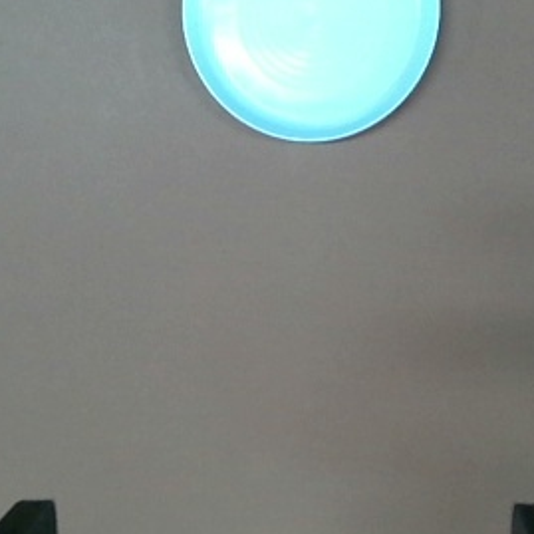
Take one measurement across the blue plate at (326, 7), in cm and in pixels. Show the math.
Actual span ≈ 18.5 cm
Opposite edges: (183, 7), (439, 7)
Span in pixels = 439 - 183 = 256 px
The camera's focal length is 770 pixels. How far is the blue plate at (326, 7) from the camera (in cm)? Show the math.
Distance from the camera = focal length × actual span / span in pixels = 770 × 18.5 / 256 = 55.6 cm
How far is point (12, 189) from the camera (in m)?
0.60
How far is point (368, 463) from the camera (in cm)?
62.4
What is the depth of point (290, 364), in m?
0.61
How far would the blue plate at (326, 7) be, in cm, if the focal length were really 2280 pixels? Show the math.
Distance from the camera = focal length × actual span / span in pixels = 2280 × 18.5 / 256 = 164.8 cm
